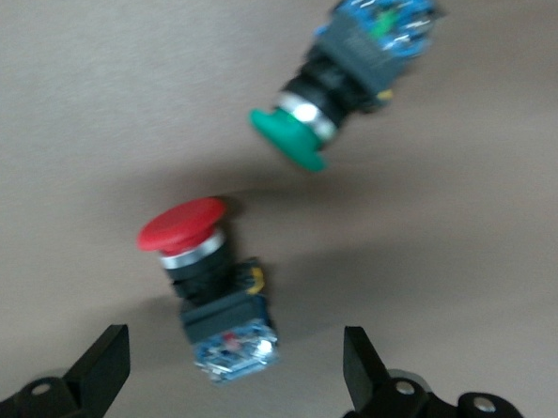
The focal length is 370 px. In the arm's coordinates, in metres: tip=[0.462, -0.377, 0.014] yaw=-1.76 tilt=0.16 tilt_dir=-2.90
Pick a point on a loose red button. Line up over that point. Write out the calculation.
Loose red button: at (205, 286)
Going straight down, the gripper lands at: (237, 334)
Offset right in the picture ≈ -0.013 m
Offset up in the picture ≈ 0.026 m
Picture right, in the arm's axes = (cos(yaw), sin(yaw)) = (cos(-1.76), sin(-1.76)) = (-0.188, -0.982)
Picture up, in the arm's axes = (-sin(yaw), cos(yaw)) = (0.982, -0.188)
Move = offset right × picture right + offset up × picture up = -0.013 × (-0.188, -0.982) + 0.026 × (0.982, -0.188) = (0.028, 0.008) m
Target = tip + move = (0.462, -0.377) + (0.028, 0.008) = (0.490, -0.369) m
Length of the move = √(0.028² + 0.008²) = 0.029 m
Lined up to begin with (within 0.02 m)? 0.029 ≥ 0.02, so no
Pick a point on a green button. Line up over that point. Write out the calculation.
Green button: at (342, 71)
Going straight down, the gripper lands at: (237, 334)
Offset right in the picture ≈ 0.042 m
Offset up in the picture ≈ 0.112 m
Picture right, in the arm's axes = (cos(yaw), sin(yaw)) = (cos(-1.76), sin(-1.76)) = (-0.188, -0.982)
Picture up, in the arm's axes = (-sin(yaw), cos(yaw)) = (0.982, -0.188)
Move = offset right × picture right + offset up × picture up = 0.042 × (-0.188, -0.982) + 0.112 × (0.982, -0.188) = (0.102, -0.062) m
Target = tip + move = (0.462, -0.377) + (0.102, -0.062) = (0.564, -0.439) m
Length of the move = √(0.102² + (-0.062)²) = 0.119 m
Lined up to begin with (within 0.02 m)? 0.119 ≥ 0.02, so no
